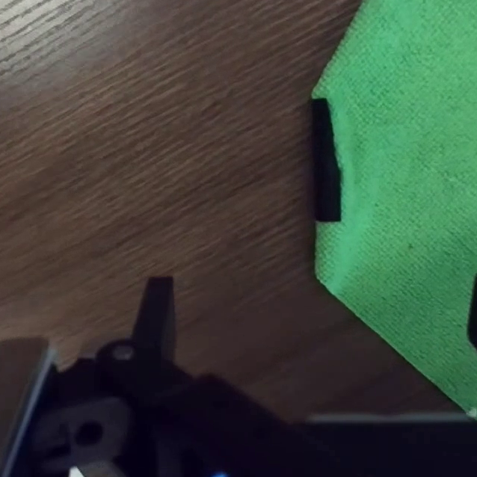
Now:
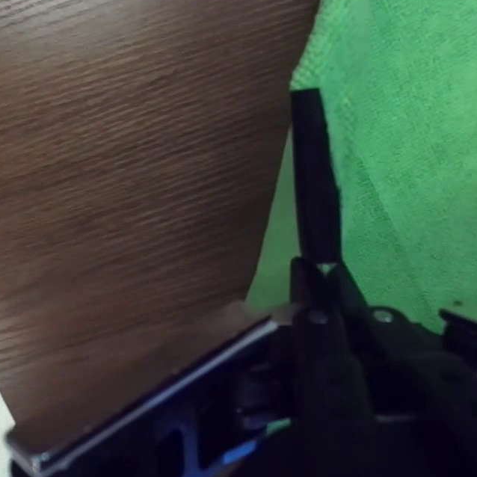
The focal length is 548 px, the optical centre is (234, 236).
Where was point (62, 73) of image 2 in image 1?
[102, 120]
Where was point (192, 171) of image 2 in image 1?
[268, 202]
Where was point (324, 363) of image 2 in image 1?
on the gripper
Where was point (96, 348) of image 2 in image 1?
hidden
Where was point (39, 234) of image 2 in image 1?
[105, 305]
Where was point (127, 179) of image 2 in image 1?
[195, 226]
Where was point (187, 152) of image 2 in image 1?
[258, 181]
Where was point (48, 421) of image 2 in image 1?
on the gripper
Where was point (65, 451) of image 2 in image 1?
on the gripper
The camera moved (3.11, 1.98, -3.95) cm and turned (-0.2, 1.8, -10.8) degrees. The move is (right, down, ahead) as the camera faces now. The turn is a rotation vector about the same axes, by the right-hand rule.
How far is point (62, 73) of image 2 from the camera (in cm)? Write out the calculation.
In image 1: (102, 120)
Lens distortion: small
Without the rotation = (102, 120) rotated by (0.2, -1.8, 10.8) degrees = (108, 93)
Shift in x = 108 − 62 = 46 px
Pixels from centre = 108 − 234 = -126 px
Depth = (focal length × move right − pixels from centre × move ahead) / shift = (548 × 3.11 − (-126) × (-3.95)) / 46 = (1704.28 − 497.7) / 46 = 1206.58 / 46 = 26.2 cm
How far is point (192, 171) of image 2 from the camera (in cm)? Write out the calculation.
In image 1: (268, 202)
Lens distortion: small
Without the rotation = (268, 202) rotated by (0.2, -1.8, 10.8) degrees = (257, 205)
Shift in x = 257 − 192 = 65 px
Pixels from centre = 257 − 234 = 23 px
Depth = (focal length × move right − pixels from centre × move ahead) / shift = (548 × 3.11 − 23 × (-3.95)) / 65 = (1704.28 − (-90.85)) / 65 = 1795.13 / 65 = 27.6 cm
